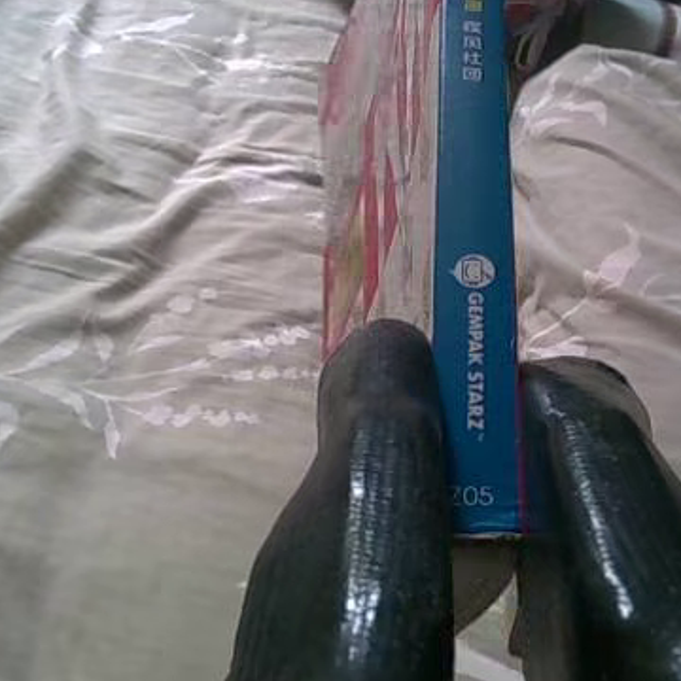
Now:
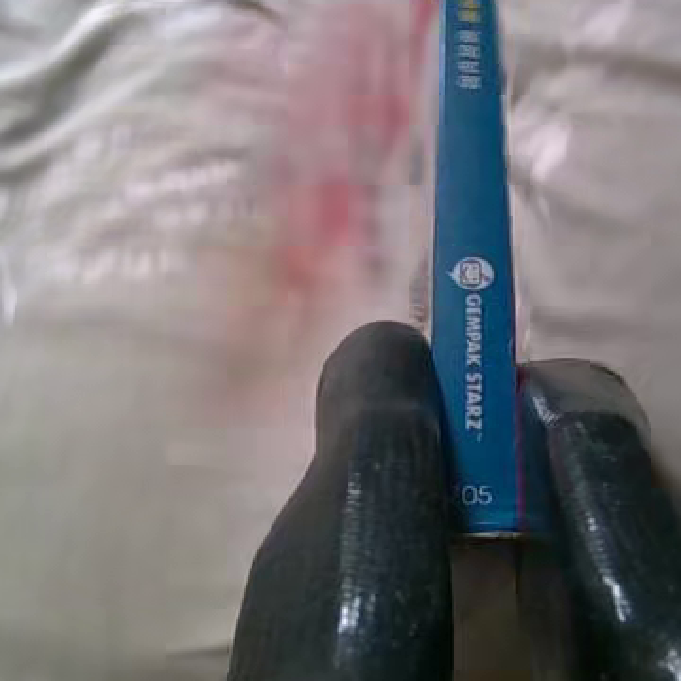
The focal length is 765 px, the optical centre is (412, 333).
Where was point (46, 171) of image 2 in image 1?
[145, 322]
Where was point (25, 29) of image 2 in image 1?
[133, 192]
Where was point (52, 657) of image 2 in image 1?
out of view
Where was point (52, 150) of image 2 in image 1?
[150, 303]
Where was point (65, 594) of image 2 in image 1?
out of view
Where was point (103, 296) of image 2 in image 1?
[190, 442]
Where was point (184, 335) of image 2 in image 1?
[256, 485]
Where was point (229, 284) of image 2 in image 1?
[294, 442]
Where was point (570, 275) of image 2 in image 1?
hidden
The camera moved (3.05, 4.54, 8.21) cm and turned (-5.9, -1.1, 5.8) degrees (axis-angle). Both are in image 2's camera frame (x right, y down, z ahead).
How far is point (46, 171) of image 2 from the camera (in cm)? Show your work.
Same point in image 1: (145, 322)
Lens distortion: small
Corrected for the turn = (145, 322) rotated by (5.9, 1.1, -5.8) degrees = (156, 270)
Shift in x = 156 - 46 = 110 px
Pixels from centre = 156 - 412 = -256 px
Depth = (focal length * move right - pixels from centre * move ahead) / shift = (765 * 3.05 - (-256) * 8.21) / 110 = (2333.25 - (-2101.76)) / 110 = 4435.01 / 110 = 40.3 cm
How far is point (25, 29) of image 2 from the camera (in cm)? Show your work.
Same point in image 1: (133, 192)
Lens distortion: small
Corrected for the turn = (133, 192) rotated by (5.9, 1.1, -5.8) degrees = (126, 139)
Shift in y = 139 - 29 = 110 px
Pixels from centre = 139 - 333 = -194 px
Depth = (focal length * move down - pixels from centre * move ahead) / shift = (765 * 4.54 - (-194) * 8.21) / 110 = (3473.1 - (-1592.74)) / 110 = 5065.84 / 110 = 46.1 cm
